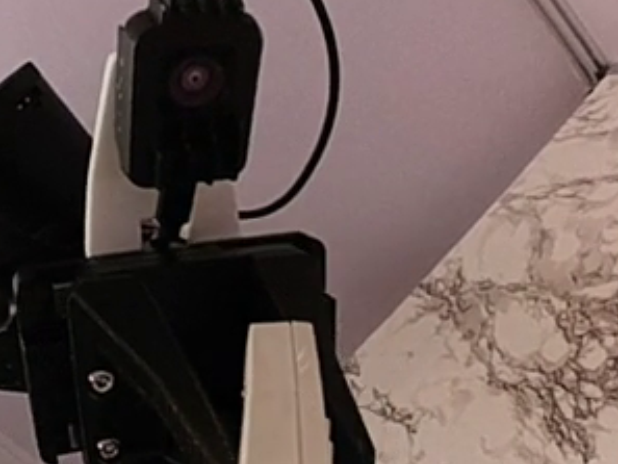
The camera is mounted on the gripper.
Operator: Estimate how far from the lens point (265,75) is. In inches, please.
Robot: 30.6in
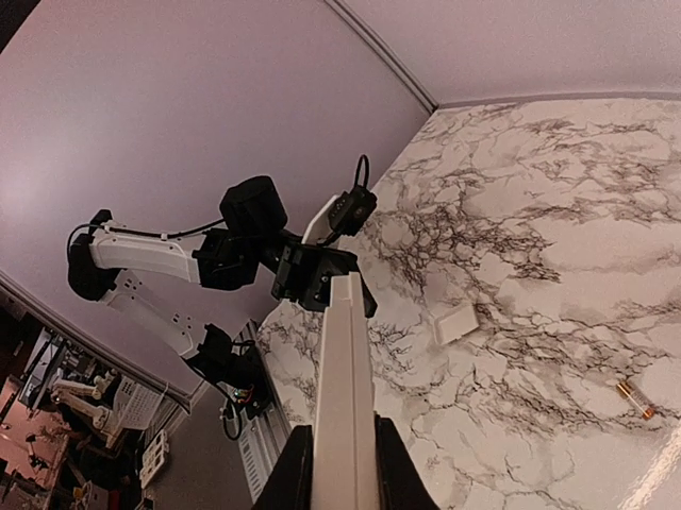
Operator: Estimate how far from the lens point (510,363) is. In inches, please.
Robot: 13.3in
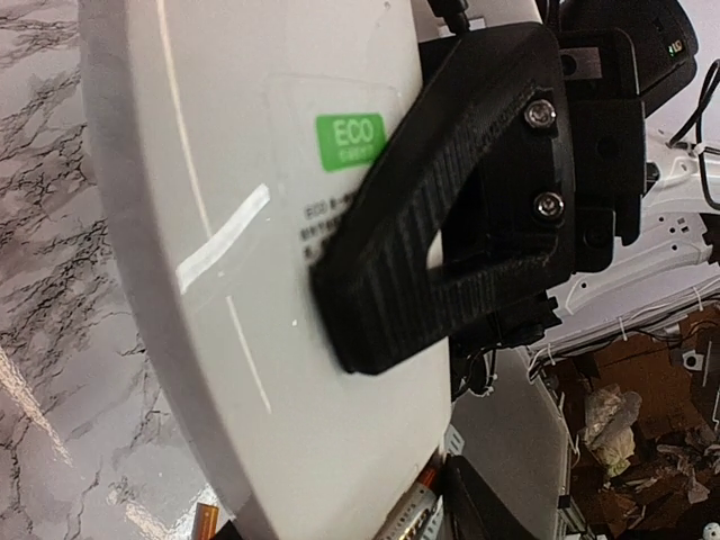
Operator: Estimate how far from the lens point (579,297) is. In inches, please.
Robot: 14.4in
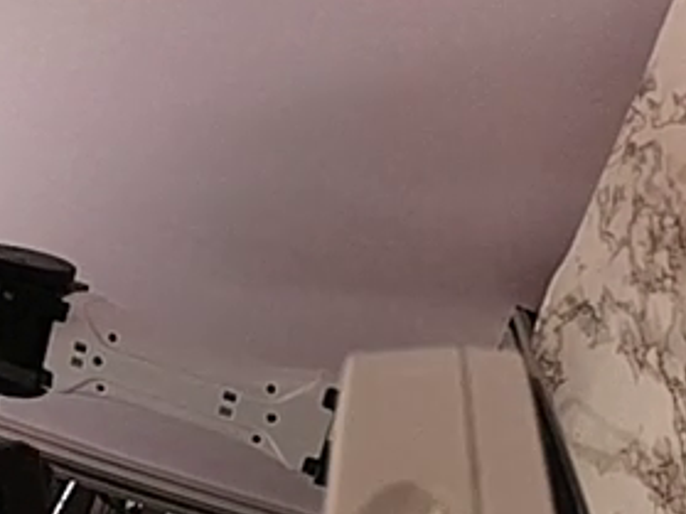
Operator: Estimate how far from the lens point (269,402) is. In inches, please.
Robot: 20.7in
